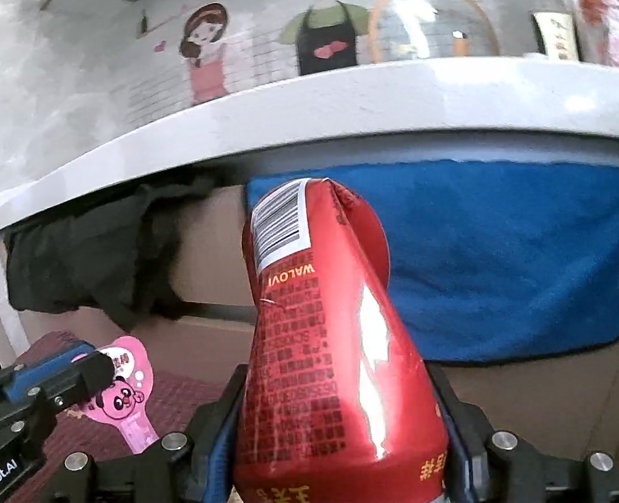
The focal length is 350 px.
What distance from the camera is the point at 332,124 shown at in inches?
9.92

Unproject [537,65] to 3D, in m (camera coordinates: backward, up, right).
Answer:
(-0.177, 0.132, 0.150)

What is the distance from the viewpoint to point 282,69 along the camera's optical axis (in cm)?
84.5

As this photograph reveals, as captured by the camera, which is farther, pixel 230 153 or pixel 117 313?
pixel 117 313

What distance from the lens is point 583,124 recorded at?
17.6cm

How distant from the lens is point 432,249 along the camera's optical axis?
0.852 feet

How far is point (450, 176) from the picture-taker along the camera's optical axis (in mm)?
241

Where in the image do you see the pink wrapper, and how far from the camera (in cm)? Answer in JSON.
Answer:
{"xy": [127, 397], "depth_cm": 16.3}

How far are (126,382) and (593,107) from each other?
34.2 cm

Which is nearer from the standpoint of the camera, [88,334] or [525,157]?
[525,157]

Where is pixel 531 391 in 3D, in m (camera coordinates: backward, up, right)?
(-0.266, -0.131, 0.212)

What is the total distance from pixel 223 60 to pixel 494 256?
956 mm

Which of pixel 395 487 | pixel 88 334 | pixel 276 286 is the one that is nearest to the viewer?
pixel 395 487

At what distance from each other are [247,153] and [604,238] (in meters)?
0.32

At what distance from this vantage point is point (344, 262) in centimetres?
9.8

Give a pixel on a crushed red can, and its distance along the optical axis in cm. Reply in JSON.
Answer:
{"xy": [330, 369], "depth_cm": 8.1}

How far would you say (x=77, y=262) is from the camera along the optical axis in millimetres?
419

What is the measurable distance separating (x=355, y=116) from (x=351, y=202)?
0.15 m

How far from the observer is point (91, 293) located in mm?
399
